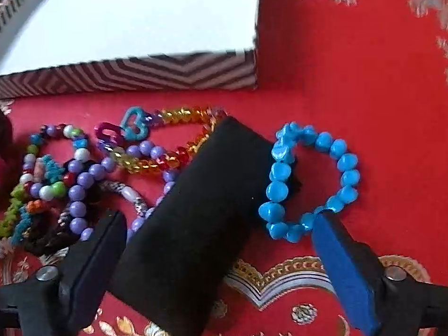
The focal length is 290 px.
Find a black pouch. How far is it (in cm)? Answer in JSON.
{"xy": [173, 266], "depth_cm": 11.8}
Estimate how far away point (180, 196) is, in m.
0.13
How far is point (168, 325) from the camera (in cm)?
11.0
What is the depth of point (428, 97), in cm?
16.0
